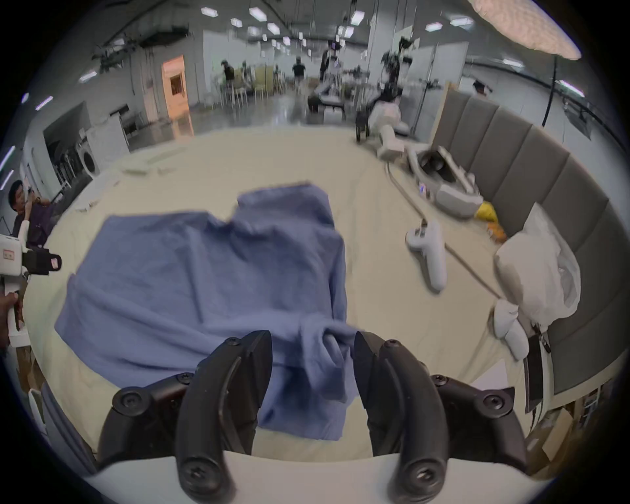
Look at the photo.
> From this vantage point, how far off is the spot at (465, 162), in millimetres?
About 507 mm.
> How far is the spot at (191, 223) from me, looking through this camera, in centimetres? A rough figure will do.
About 28 cm.
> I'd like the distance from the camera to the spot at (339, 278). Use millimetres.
Maybe 235 mm.
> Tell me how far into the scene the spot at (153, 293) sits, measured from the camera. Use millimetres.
206 mm, roughly.
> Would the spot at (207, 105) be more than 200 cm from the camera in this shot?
Yes
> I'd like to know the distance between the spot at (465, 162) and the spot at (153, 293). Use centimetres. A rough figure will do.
96 cm or so.
